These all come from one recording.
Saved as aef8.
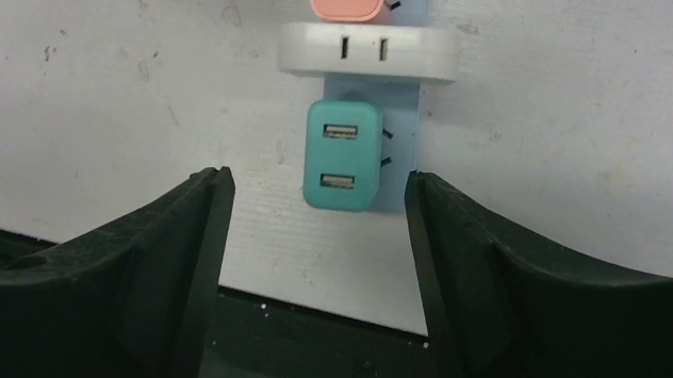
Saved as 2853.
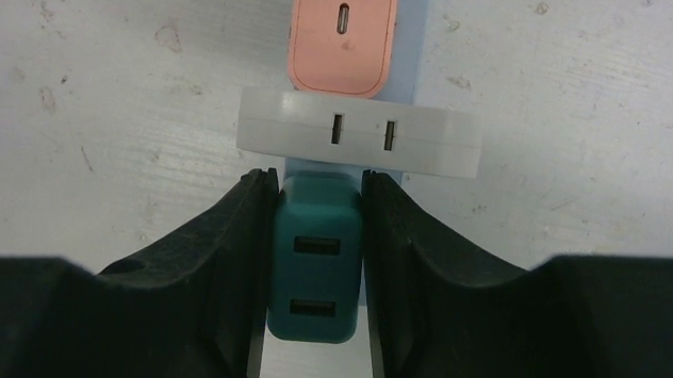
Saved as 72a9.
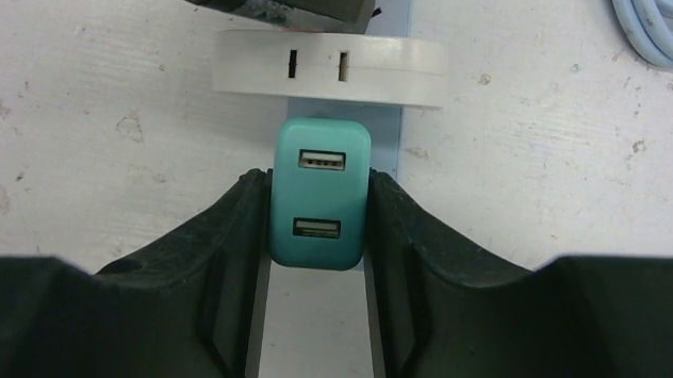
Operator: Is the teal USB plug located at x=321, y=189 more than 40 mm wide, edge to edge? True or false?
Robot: false
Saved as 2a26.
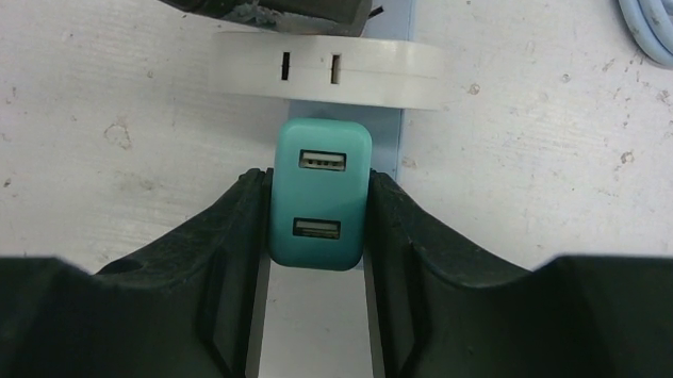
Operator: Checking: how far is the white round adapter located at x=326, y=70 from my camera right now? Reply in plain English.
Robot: 126 mm, roughly.
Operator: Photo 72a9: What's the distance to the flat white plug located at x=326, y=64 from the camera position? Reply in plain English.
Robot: The camera is 124 mm from the flat white plug located at x=326, y=64.
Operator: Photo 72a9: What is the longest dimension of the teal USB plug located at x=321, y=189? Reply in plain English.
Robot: 41 mm end to end.
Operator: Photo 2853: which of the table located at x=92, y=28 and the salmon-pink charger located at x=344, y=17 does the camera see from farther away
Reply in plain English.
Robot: My answer is the table.
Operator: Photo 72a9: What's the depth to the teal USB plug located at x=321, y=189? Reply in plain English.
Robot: About 125 mm.
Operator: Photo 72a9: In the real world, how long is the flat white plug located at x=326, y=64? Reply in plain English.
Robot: Estimated 63 mm.
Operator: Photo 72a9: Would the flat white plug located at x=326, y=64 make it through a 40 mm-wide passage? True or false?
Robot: true
